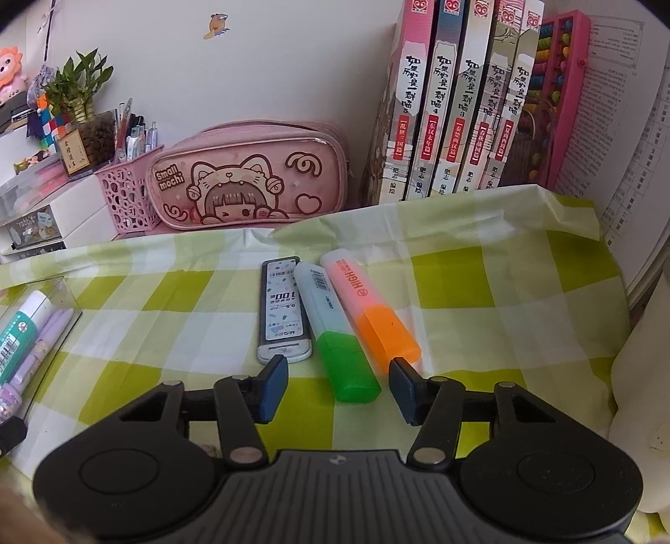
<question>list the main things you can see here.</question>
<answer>there are highlighters, a slim dark case with a pale label, a pink pouch, books, a pink basket of pens, an abacus-like bead frame, a plant, a checkered cloth and a black gripper.</answer>
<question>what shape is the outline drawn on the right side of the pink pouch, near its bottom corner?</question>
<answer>a heart</answer>
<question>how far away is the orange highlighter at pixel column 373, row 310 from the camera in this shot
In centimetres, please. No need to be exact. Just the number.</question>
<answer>19</answer>
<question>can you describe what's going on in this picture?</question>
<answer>a black two-fingered gripper is reaching over a desk covered with a checkered cloth, where a few pieces of stationery lie close together. behind them are a pink pouch with a cartoon character, a row of upright books and a pink basket of pens. a small leafy plant and some other odds and ends sit at the back left.</answer>
